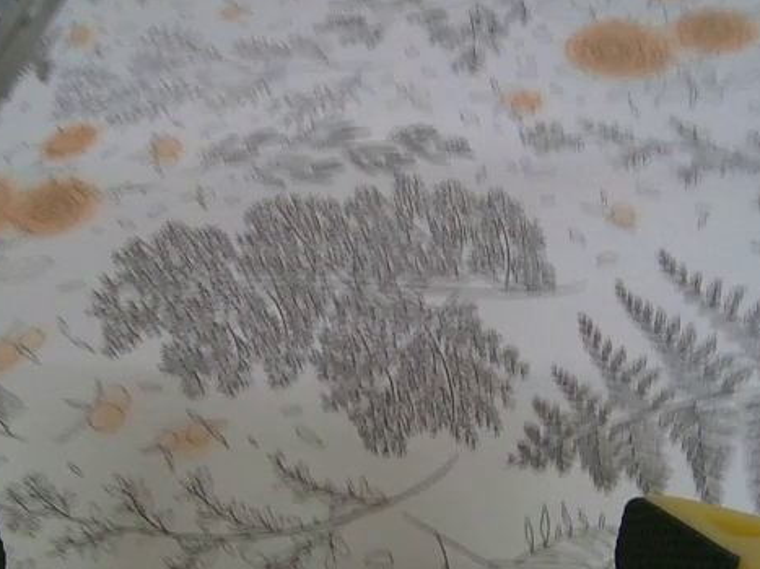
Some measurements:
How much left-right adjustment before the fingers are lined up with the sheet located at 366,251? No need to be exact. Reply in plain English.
Measured sideways from the fingers, the position of the sheet located at 366,251 is 23 mm right.
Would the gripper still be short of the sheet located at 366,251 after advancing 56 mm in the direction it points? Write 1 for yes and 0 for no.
1
